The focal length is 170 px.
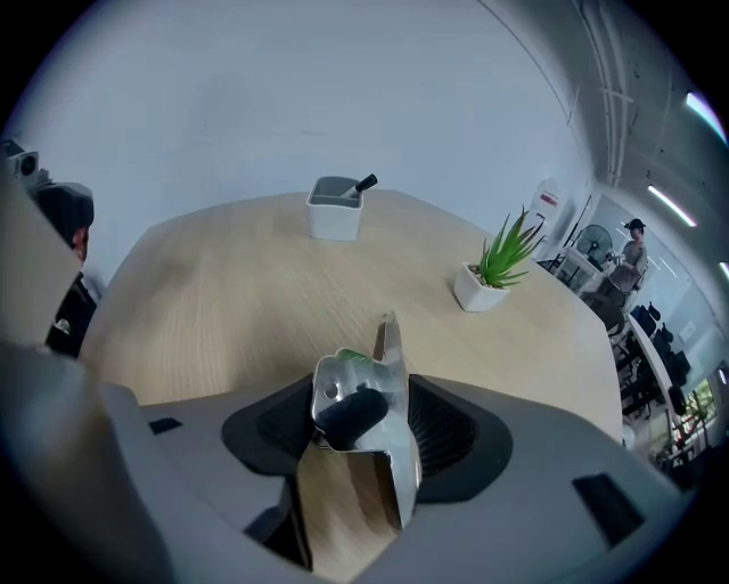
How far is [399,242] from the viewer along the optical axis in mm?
327

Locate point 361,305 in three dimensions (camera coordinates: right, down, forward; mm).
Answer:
(-2, 17, 191)

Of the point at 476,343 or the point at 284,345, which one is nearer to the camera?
the point at 284,345

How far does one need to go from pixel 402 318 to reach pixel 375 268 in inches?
3.65

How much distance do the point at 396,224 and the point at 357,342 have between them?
339 mm

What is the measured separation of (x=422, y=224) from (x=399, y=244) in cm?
17.9

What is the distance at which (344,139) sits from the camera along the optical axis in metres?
0.60

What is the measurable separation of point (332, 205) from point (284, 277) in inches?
5.44

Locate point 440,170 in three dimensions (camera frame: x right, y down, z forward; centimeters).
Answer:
(44.1, -68.4, 82.1)

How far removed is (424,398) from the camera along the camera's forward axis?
75mm

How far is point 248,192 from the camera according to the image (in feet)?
1.97

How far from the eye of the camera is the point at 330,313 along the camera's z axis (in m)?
0.18

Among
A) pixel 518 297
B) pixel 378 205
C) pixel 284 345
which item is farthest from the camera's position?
pixel 378 205

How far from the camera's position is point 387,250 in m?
0.29

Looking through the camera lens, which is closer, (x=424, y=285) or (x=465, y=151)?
(x=424, y=285)

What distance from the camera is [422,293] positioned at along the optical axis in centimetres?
22.0

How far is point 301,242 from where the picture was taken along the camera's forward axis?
27.8cm
